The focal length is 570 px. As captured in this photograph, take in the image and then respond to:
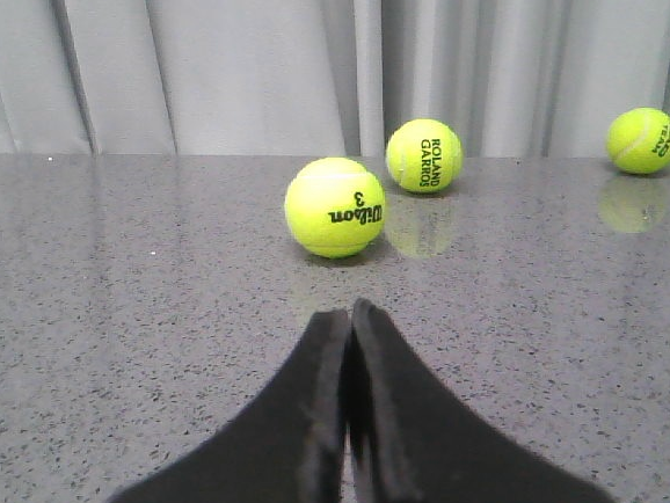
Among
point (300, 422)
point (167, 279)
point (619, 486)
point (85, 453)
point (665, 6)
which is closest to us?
point (300, 422)

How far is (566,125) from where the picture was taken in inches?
24.81

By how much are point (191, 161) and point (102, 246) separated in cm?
23.6

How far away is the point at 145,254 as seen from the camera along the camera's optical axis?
40.5 centimetres

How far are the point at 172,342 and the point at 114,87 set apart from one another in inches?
16.77

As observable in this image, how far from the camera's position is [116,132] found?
65.0 centimetres

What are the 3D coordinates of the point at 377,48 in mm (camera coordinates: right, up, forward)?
(45, 218, 596)

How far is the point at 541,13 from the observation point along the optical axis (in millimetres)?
569

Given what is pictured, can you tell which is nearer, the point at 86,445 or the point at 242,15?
the point at 86,445

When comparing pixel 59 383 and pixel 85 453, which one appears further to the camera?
pixel 59 383

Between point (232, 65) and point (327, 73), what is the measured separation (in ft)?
0.340

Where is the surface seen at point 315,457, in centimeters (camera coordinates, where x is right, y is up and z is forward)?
(-0.2, -2.4, 6.9)

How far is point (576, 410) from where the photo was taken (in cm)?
24.7

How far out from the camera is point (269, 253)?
1.325 ft

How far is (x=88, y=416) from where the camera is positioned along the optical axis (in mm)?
252

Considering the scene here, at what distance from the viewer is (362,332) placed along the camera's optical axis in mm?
108

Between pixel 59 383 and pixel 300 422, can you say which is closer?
pixel 300 422

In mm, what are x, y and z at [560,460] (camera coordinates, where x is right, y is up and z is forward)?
(86, -80, 222)

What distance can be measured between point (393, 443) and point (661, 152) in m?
0.564

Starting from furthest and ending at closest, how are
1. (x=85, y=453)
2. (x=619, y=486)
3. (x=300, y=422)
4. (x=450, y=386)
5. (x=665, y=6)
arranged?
(x=665, y=6)
(x=450, y=386)
(x=85, y=453)
(x=619, y=486)
(x=300, y=422)

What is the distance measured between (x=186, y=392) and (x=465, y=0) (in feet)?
1.629

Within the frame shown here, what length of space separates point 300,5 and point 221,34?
0.296 ft

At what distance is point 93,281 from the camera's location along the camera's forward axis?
1.210ft
